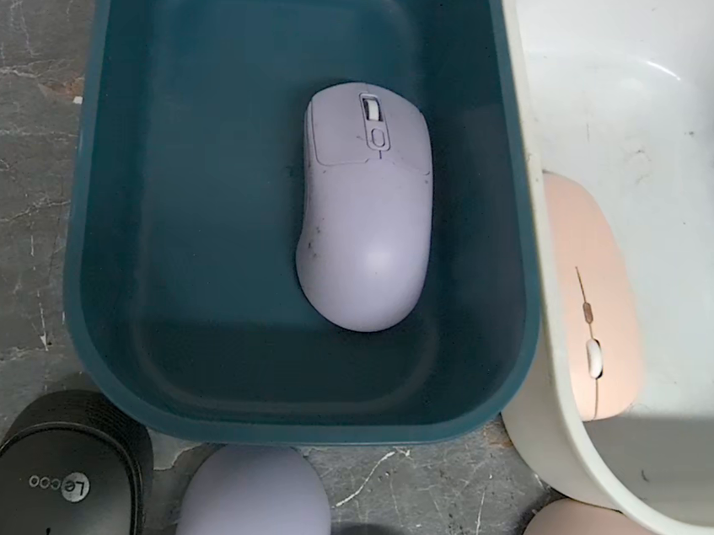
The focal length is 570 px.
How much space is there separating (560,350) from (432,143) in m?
0.12

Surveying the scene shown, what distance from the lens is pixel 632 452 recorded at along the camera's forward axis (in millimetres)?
275

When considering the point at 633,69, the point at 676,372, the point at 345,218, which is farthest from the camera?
the point at 633,69

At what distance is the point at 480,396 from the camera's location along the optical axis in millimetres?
201

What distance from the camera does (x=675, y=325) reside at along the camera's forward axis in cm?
30.2

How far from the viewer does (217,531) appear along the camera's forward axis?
7.58 inches

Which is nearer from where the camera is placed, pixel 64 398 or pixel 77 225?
pixel 77 225

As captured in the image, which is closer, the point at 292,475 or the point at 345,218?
the point at 292,475

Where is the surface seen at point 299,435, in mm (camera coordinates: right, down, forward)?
(-19, 49, 175)

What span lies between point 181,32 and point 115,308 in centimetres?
14.4

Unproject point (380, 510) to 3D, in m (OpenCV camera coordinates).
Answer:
(0.008, 0.095, 0.239)

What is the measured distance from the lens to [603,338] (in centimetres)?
26.2

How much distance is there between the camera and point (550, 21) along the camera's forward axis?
0.32 metres

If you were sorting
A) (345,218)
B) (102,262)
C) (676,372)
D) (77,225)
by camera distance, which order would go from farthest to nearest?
(676,372), (345,218), (102,262), (77,225)

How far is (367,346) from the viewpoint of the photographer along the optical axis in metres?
0.26

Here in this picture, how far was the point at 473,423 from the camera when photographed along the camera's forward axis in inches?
7.50

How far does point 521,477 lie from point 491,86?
0.515 feet

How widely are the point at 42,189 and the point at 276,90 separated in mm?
122

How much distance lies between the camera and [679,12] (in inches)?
12.64

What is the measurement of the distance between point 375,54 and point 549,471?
0.20m

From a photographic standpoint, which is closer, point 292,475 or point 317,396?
point 292,475

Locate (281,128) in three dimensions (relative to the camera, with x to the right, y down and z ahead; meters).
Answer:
(-0.039, -0.065, 0.280)

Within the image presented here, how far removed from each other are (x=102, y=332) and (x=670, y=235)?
0.28 m
